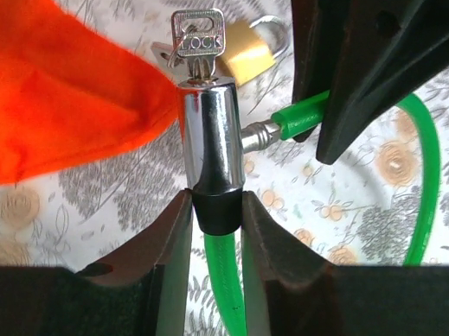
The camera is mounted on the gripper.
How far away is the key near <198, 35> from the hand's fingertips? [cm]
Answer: ~6.2cm
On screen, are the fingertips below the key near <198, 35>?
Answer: yes
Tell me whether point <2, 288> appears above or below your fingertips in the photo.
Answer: below
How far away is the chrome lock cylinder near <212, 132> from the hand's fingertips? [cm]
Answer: ~3.4cm
